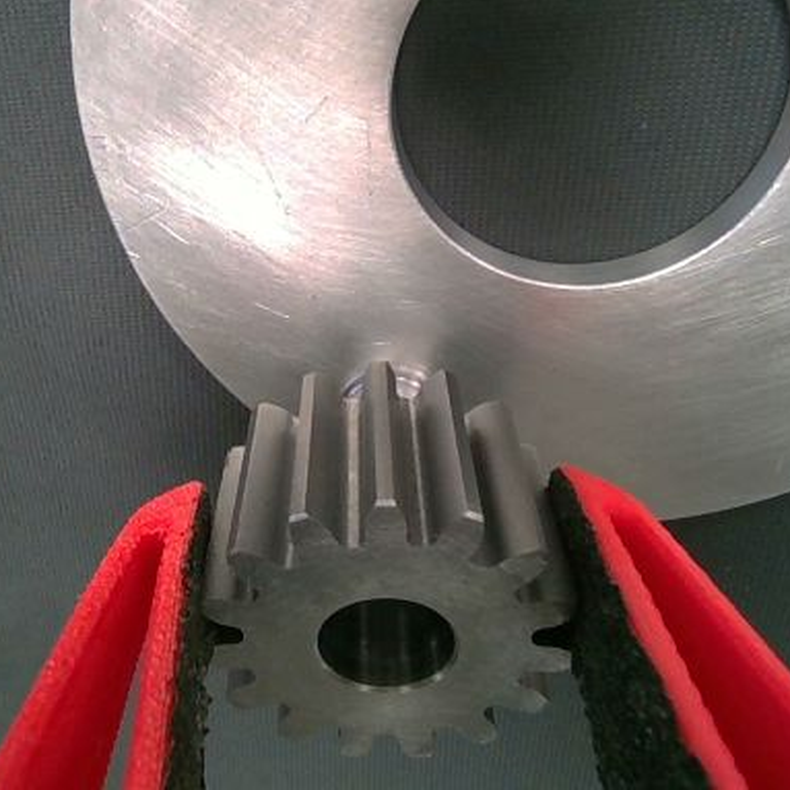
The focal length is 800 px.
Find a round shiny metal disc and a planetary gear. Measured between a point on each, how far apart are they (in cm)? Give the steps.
Round shiny metal disc: pixel (720, 368), depth ~ 11.5 cm
Planetary gear: pixel (384, 572), depth ~ 8.1 cm
Difference across the image ~ 5.5 cm
Depth difference = 11.5 - 8.1 = 3.4 cm
Total distance = sqrt(difference across the image**2 + depth difference**2) = sqrt(5.5**2 + 3.4**2) = 6.5 cm
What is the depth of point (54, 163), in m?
0.124
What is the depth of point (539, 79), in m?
0.107
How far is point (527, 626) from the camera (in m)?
0.084
